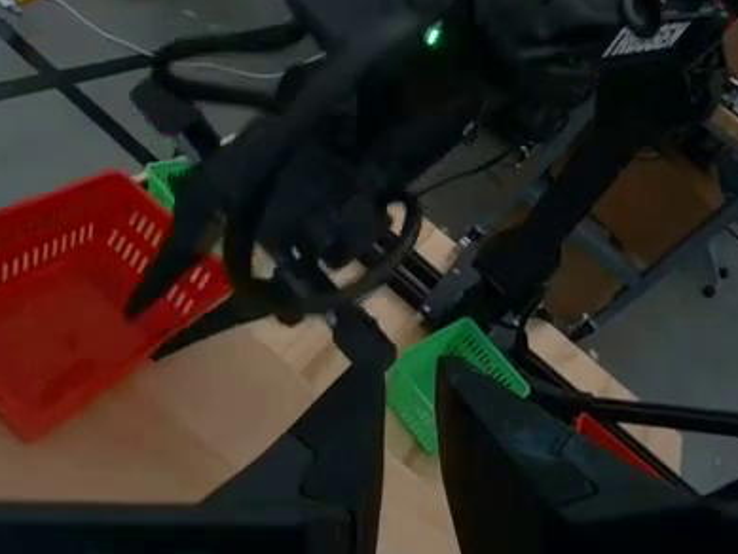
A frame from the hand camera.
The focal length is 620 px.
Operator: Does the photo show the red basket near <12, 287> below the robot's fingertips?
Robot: no
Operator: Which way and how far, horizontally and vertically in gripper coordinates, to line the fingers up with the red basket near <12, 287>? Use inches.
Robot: 8.5 inches to the left and 2.8 inches down
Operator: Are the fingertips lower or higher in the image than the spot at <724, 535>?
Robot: higher
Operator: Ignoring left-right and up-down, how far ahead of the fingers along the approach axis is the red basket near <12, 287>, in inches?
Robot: about 9.5 inches
